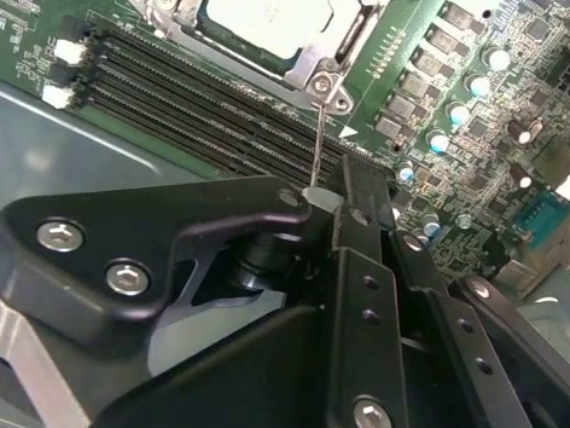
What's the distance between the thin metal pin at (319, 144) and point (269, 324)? 14.0 centimeters
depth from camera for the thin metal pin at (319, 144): 21.2 centimeters
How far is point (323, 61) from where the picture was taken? 19.7 centimeters
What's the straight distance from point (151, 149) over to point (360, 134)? 9.8 centimeters
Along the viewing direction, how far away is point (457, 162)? 21.9 centimeters
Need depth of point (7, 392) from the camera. 8.1 centimeters
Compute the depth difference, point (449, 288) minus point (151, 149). -11.5 centimeters
